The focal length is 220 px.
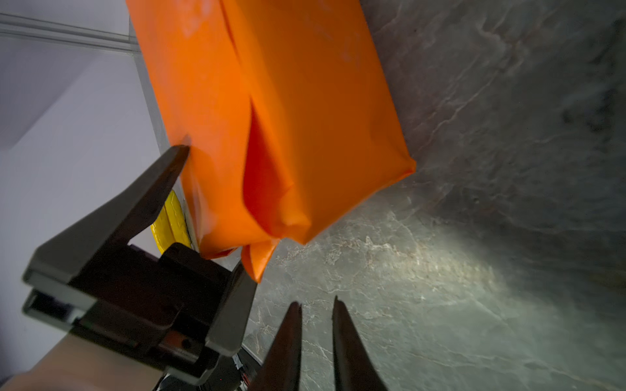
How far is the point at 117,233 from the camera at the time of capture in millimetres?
116

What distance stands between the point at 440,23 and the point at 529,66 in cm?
3.7

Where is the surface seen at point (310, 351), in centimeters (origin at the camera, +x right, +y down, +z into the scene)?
(-0.7, 15.9, 22.9)

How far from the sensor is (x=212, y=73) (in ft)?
0.292

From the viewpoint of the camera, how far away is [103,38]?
0.587m

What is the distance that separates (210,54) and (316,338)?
0.231 metres

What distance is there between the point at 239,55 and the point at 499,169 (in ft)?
0.351

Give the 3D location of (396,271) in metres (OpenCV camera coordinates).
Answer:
(0.048, 0.048, 0.134)

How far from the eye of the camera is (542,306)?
0.088 metres

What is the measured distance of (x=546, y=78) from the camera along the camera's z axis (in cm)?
7.5

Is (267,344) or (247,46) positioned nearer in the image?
(247,46)

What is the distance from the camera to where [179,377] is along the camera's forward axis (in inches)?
5.03

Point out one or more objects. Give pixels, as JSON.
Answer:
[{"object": "paper", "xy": [305, 101]}]

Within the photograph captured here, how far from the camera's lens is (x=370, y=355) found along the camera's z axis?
16.5 centimetres

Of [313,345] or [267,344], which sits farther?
[267,344]

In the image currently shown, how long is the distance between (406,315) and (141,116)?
0.781 meters

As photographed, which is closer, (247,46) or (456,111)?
(247,46)

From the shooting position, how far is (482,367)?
0.357ft
